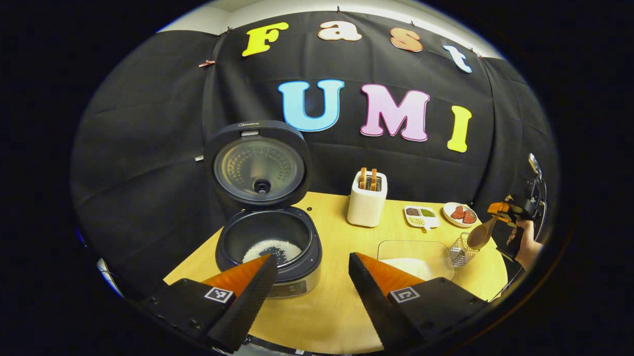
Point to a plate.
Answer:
[460, 220]

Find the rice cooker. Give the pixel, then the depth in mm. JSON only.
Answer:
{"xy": [269, 250], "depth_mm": 394}

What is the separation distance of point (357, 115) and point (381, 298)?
79.4cm

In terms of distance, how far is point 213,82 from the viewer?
720 millimetres

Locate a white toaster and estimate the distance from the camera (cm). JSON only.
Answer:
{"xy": [367, 199], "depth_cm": 51.8}

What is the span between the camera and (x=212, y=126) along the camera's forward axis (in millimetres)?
828

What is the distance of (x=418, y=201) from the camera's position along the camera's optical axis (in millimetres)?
778

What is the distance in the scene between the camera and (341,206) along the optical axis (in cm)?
71.6

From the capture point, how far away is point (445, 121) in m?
0.594

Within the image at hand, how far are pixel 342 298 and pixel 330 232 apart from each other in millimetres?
282

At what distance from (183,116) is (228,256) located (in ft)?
2.931

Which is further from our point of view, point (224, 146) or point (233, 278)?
point (224, 146)

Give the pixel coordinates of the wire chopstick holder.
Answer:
(462,250)

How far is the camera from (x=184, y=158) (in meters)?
0.700

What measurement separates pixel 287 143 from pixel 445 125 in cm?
80.5

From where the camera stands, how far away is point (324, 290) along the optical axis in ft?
1.048

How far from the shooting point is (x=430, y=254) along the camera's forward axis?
37.9 centimetres

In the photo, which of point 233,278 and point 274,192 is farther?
point 274,192

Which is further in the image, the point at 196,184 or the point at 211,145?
the point at 196,184

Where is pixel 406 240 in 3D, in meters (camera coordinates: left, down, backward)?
(-0.318, 0.246, -0.477)

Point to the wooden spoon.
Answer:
[482,234]

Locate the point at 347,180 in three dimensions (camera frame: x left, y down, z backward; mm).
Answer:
(-158, 13, -837)
